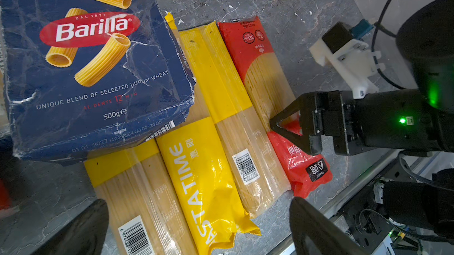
Q1. Suppose the image is mirrored across its horizontal midline. Is the creased Barilla rigatoni box @ (83, 48) then left or right of centre?
A1. left

Q2. Were the creased Barilla rigatoni box @ (83, 48) exchanged with an item placed at the very middle of the picture, in which direction, right or left, would the creased Barilla rigatoni box @ (83, 48) be carried?
A2. right

